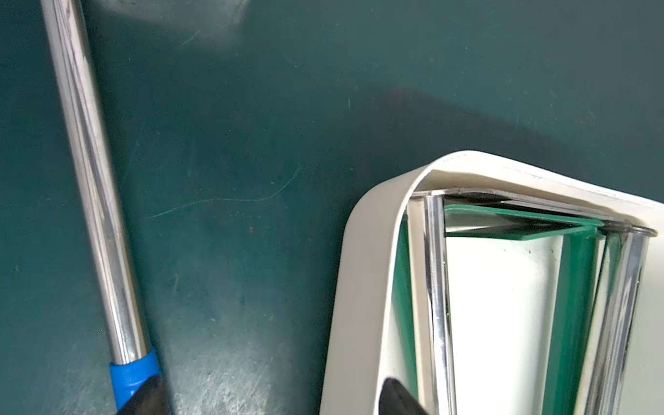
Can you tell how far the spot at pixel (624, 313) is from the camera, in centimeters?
26.4 centimeters.

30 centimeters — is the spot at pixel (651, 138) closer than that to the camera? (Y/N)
N.

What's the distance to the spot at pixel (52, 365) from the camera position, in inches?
6.4 inches.

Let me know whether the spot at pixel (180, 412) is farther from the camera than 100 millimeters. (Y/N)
Y.

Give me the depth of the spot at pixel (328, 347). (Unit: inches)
8.8 inches.

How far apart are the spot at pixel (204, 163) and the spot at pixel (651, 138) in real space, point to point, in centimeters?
42.4 centimeters.

